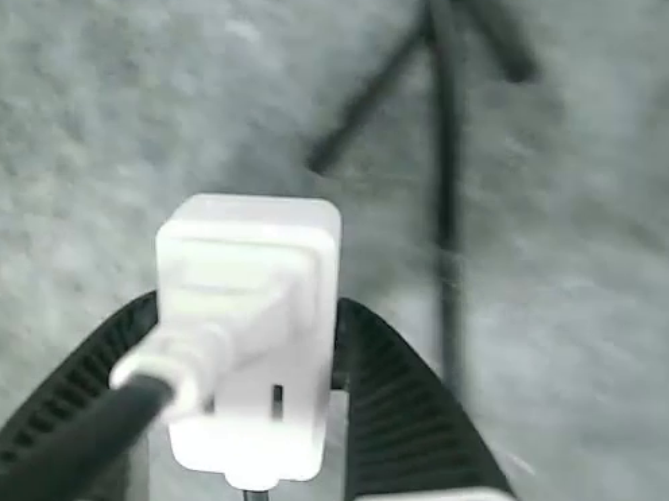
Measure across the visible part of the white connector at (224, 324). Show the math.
Actual size ≈ 5.6 cm
Opposite edges: (214, 472), (234, 195)
Apparent size = sqrt((234 - 214)^2 + (472 - 195)^2) = 278 px
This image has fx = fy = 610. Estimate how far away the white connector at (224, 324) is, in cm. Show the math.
Depth = focal length * actual size / apparent size = 610 * 5.6 / 278 = 12.3 cm
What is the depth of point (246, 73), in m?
0.124
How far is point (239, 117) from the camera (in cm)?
12.8
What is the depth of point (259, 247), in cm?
10.3
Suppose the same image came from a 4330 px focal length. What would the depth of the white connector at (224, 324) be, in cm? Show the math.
Depth = focal length * actual size / apparent size = 4330 * 5.6 / 278 = 87.2 cm
